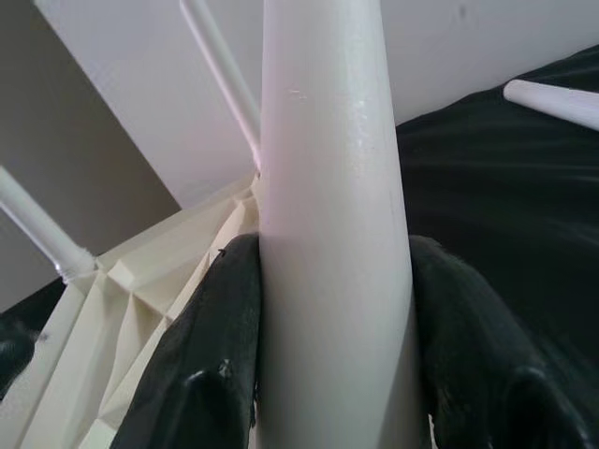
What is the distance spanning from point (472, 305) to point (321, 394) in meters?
0.031

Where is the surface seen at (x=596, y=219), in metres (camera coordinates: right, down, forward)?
(0.229, 0.000, 0.289)

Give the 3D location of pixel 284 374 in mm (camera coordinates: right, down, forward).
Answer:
(-2, 29, 72)

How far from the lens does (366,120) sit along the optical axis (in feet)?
0.264

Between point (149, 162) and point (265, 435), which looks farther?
point (149, 162)

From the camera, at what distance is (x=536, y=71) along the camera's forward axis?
50.4cm

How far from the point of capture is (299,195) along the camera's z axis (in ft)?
0.256

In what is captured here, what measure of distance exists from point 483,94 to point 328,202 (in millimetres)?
556

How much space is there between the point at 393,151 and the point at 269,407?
0.060 meters

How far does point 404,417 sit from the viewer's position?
0.226 feet

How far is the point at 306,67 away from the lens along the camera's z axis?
3.25 inches

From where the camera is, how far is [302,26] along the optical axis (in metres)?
0.085

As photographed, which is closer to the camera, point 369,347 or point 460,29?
point 369,347

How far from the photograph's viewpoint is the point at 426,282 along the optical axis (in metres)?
0.075

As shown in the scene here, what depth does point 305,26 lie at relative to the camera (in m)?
0.084

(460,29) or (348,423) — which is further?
(460,29)

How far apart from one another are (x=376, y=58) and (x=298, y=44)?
1.8 centimetres

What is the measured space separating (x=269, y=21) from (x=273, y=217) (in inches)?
1.91

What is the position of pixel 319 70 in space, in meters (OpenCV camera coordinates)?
(0.005, -0.032, 0.082)

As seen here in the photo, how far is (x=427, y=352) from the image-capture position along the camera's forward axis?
6.9cm
